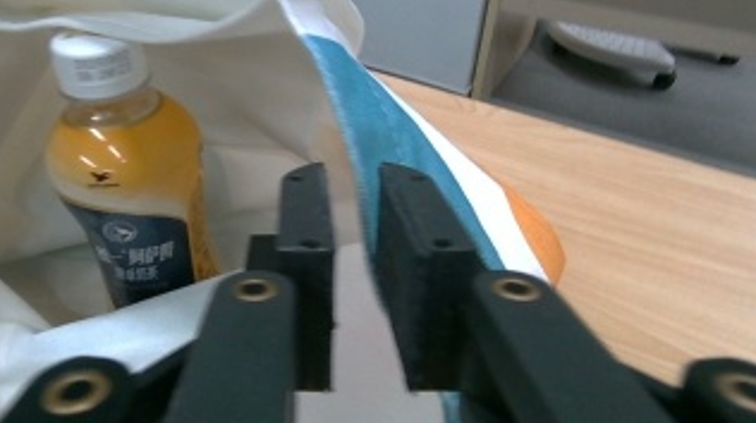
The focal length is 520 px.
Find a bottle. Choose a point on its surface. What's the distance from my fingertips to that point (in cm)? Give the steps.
Where the fingertips would meet: pixel (348, 204), depth ≈ 11.2 cm
Bottle: pixel (125, 175), depth ≈ 18.5 cm
Ahead = object depth - fingertip depth = 18.5 - 11.2 = 7.3 cm
Right of the fingertips ≈ -7.4 cm
Down from the fingertips ≈ -0.6 cm
Distance = √(ahead² + right² + down²) = √(7.3² + (-7.4)² + (-0.6)²) = 10.4 cm
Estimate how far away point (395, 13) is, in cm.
147.4
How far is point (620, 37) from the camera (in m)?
1.62
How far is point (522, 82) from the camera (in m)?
1.67
